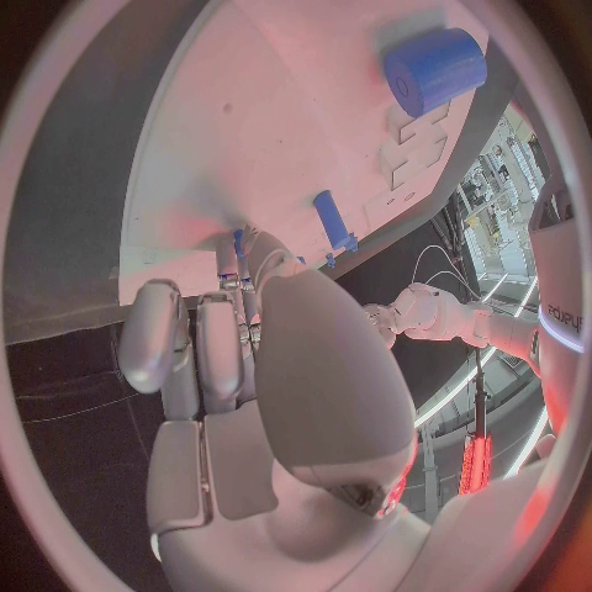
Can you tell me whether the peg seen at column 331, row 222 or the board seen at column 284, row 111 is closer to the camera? The board.
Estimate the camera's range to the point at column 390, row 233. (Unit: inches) Around 17.8 inches.
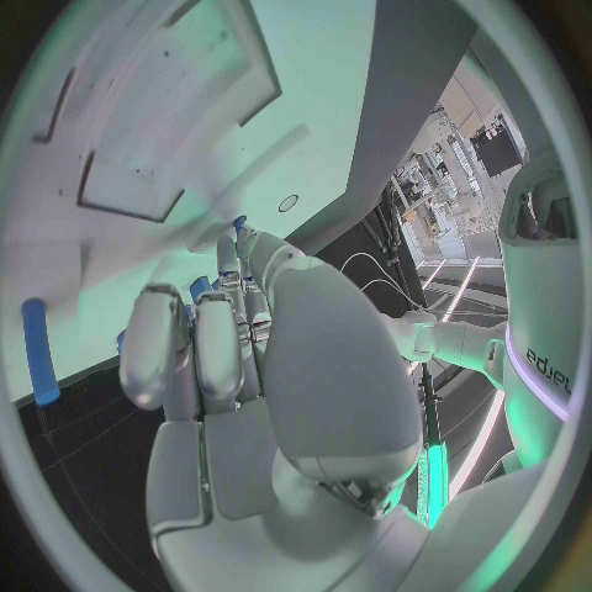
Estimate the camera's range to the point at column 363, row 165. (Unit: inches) Around 7.2 inches.
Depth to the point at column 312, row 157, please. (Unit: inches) Around 4.5 inches.
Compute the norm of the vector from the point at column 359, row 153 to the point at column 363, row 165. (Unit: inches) Around 1.6 inches.
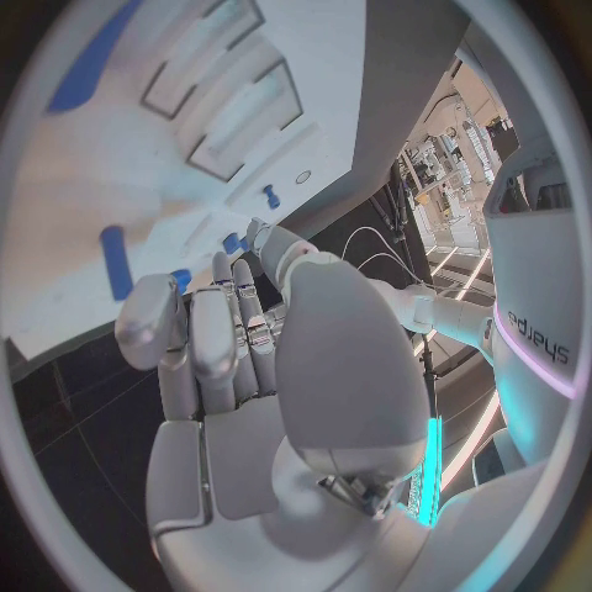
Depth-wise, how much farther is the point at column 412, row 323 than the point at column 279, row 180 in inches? Around 8.9 inches.
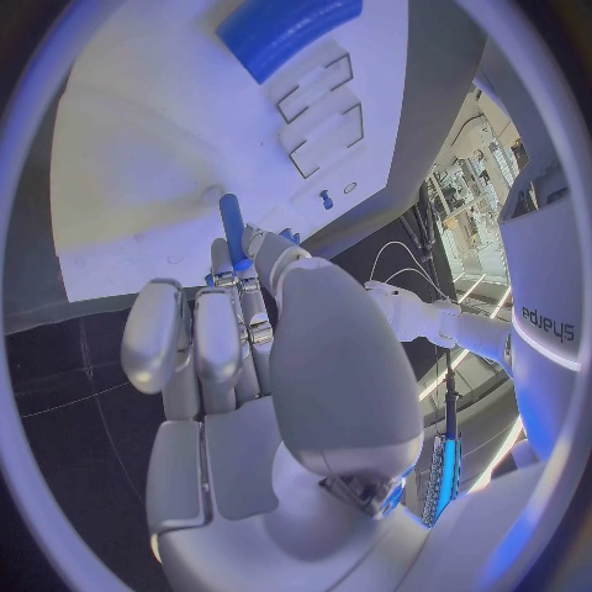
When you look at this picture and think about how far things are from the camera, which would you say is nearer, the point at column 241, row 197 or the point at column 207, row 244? The point at column 241, row 197.
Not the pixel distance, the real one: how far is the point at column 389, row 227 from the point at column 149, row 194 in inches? Around 31.5 inches.
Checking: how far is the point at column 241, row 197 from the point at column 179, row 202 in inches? Around 2.5 inches.
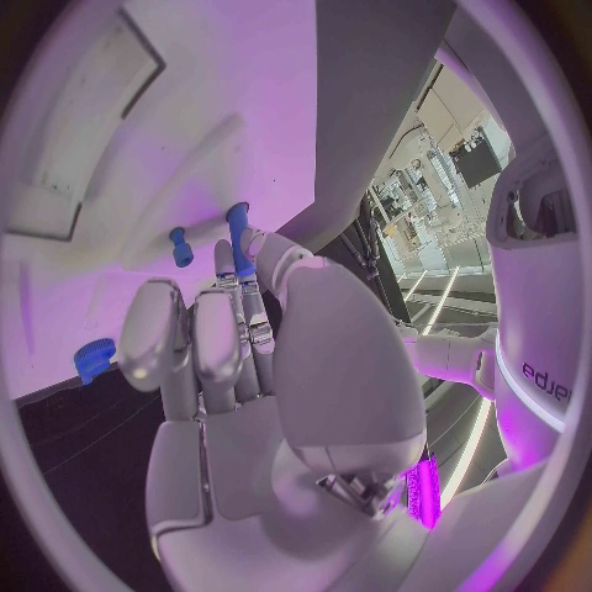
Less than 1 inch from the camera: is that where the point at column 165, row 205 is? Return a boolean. False
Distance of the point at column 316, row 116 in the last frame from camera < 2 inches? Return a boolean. False
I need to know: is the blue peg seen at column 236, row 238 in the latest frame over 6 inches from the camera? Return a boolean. False
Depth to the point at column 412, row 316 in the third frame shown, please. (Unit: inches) Around 15.5 inches.
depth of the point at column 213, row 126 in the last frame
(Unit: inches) Around 2.4 inches.
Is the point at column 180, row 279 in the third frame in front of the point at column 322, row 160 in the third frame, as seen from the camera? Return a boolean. False
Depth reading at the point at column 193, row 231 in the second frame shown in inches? Around 4.2 inches.
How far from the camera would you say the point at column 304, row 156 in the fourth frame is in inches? Around 4.7 inches.
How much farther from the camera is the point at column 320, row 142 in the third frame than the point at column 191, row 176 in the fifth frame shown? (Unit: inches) 2.8 inches.
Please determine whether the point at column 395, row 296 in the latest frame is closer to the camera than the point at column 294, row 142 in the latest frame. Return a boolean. False
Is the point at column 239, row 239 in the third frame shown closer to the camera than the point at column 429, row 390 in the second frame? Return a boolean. True
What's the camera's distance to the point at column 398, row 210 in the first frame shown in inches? Around 10.6 inches.
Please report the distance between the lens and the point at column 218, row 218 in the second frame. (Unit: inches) Around 4.4 inches.
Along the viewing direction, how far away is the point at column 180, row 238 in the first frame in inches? Around 4.3 inches.
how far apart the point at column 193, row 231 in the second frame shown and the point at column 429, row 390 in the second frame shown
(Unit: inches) Around 32.4 inches.
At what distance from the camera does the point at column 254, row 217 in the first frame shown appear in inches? Around 5.3 inches.
